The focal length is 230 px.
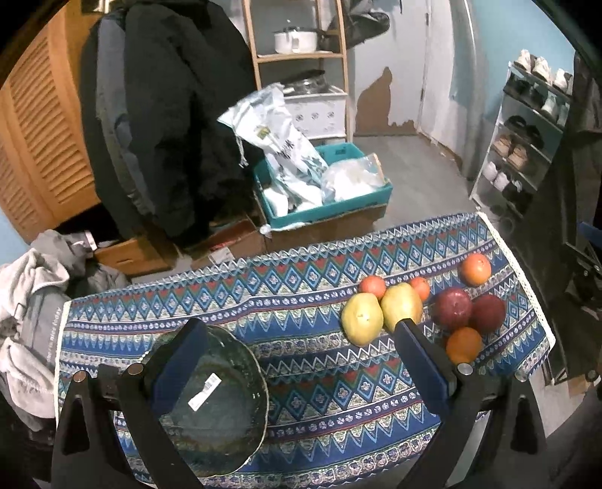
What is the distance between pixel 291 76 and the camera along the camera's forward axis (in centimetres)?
69.7

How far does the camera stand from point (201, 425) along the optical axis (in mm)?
259

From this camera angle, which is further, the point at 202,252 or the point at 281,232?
the point at 202,252

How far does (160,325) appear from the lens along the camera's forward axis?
37.0cm

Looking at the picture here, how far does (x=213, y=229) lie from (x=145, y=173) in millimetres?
439

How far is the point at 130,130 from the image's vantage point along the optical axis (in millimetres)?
361

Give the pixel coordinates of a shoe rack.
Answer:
[526, 142]

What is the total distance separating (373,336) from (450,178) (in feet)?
4.490

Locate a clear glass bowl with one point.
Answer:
[214,406]

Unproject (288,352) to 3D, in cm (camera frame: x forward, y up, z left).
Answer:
(31.5, -14.4, 1.6)

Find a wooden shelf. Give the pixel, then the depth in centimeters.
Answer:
(301, 57), 52.0 centimeters

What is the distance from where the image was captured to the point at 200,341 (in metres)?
0.097

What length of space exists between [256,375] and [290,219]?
0.367m

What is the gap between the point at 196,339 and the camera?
3.71 inches

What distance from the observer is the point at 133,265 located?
30.95 inches

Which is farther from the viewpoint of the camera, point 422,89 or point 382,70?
point 422,89

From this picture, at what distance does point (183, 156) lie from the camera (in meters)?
0.474

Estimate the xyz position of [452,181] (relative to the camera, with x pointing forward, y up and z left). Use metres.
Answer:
(1.171, 0.457, -0.959)

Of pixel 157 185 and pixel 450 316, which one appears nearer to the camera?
pixel 450 316

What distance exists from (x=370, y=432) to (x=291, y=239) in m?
0.474

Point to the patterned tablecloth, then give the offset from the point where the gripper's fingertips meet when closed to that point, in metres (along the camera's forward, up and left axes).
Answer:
[301,293], offset (0.254, -0.033, -0.003)
